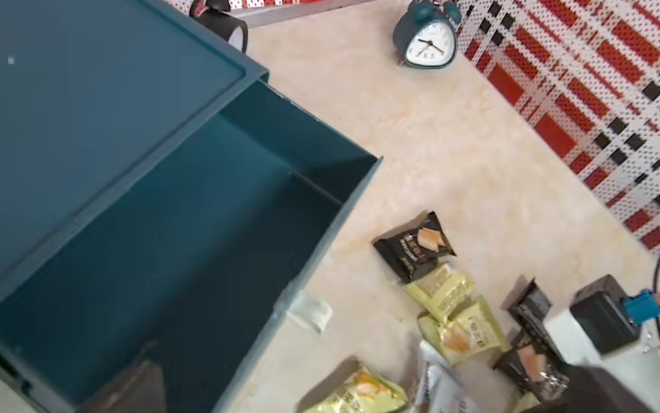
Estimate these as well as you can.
> camera to the surface at x=20, y=363 distance pls
A) 110 mm
B) 198 mm
C) 61 mm
D) 357 mm
B
> Camera-wise, the surface at x=516, y=67 or the surface at x=468, y=281, which is closer?
A) the surface at x=516, y=67
B) the surface at x=468, y=281
B
> Let me know the depth of the surface at x=616, y=192.
A) 376 mm
B) 666 mm
B
> What's the camera's distance to the surface at x=563, y=150?
A) 1073 mm
B) 711 mm
B
> Please compute the straight-line distance between the surface at x=616, y=192 and the surface at x=563, y=150.
A) 96 mm
B) 47 mm
A
